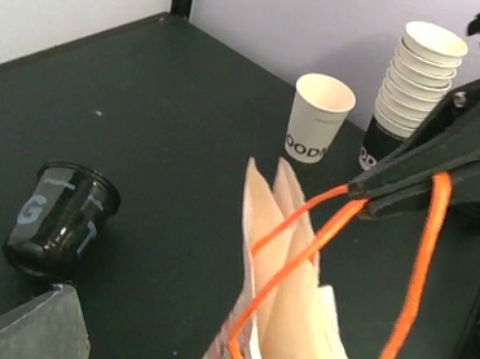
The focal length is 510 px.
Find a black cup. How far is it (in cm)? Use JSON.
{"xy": [58, 216], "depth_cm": 48.3}
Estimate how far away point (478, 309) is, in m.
0.65
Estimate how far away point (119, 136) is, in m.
0.68
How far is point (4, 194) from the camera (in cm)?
56.2
